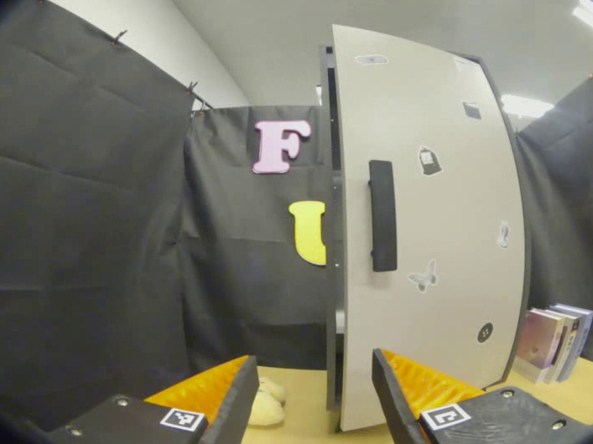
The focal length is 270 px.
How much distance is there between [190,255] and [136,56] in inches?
43.18

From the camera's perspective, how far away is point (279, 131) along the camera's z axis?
1359 mm

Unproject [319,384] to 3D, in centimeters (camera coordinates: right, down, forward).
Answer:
(6.9, 58.9, 70.3)

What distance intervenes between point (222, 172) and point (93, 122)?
0.689 metres

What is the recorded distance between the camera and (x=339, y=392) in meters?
0.432

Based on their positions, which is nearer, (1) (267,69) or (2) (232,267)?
(2) (232,267)

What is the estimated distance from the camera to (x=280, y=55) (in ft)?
7.687

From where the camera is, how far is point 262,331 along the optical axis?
1.020m

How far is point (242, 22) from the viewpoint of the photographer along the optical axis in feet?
5.834

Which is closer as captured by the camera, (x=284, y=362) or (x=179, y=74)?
(x=284, y=362)

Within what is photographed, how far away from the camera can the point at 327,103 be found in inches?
18.39

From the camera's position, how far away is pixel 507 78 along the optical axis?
179.7cm

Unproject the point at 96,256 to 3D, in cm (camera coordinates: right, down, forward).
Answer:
(-66.0, 13.6, 69.5)

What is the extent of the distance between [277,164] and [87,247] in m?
0.958

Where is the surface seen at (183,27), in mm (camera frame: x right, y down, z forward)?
(-1025, -1930, 1589)

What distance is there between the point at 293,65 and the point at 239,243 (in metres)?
2.520

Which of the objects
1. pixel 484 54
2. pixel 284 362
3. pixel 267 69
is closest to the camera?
pixel 284 362

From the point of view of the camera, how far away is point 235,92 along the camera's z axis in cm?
274.1

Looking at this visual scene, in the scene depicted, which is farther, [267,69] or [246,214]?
[267,69]

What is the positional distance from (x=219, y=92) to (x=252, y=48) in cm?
65.2

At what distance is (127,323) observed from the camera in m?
0.756

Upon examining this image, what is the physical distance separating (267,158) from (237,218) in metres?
0.390

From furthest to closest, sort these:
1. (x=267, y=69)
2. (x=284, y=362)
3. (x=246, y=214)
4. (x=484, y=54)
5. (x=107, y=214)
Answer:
(x=267, y=69) → (x=484, y=54) → (x=246, y=214) → (x=284, y=362) → (x=107, y=214)
